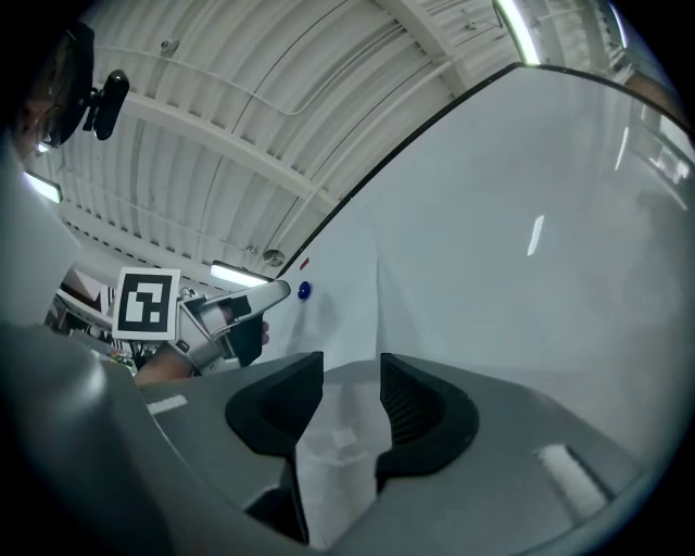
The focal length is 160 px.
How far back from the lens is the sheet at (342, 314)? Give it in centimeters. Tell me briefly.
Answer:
Relative to the camera, the sheet at (342, 314) sits at a depth of 17.5 centimeters.
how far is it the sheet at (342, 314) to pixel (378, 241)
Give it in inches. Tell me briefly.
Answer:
A string stretched from the sheet at (342, 314) to pixel (378, 241) would measure 3.5 inches.
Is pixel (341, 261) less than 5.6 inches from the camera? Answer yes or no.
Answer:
No
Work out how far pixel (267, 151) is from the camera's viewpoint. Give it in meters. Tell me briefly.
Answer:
The distance between the lens and pixel (267, 151) is 1.021 meters.
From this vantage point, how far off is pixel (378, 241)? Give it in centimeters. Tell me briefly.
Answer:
The estimated depth of pixel (378, 241) from the camera is 17.4 centimeters.
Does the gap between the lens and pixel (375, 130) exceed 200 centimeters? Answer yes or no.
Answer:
No
